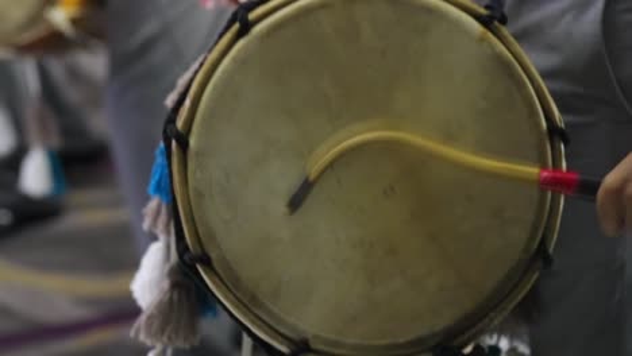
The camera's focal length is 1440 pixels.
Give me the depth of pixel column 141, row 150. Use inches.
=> Close to 77.4 inches.
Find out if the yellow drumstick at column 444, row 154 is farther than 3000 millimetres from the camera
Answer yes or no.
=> No
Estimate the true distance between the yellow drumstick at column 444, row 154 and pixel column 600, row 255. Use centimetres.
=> Somewhere around 26.3 centimetres.
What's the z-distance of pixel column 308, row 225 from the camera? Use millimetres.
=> The depth is 1401 millimetres.
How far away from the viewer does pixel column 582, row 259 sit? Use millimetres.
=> Depth: 1538 millimetres.
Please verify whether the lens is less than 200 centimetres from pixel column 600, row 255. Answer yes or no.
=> Yes
